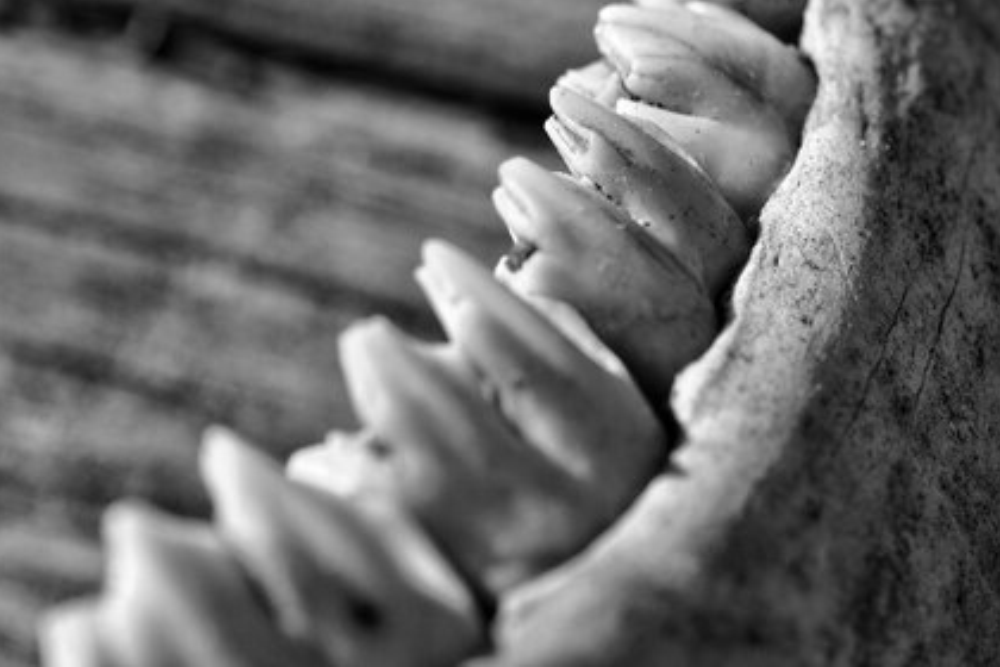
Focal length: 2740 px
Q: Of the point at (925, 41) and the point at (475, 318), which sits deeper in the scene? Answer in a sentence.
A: The point at (925, 41) is the more distant one.
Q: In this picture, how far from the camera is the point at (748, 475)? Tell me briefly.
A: 10.9 cm or so.
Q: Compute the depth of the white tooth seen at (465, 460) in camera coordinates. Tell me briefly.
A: 10.6 cm.
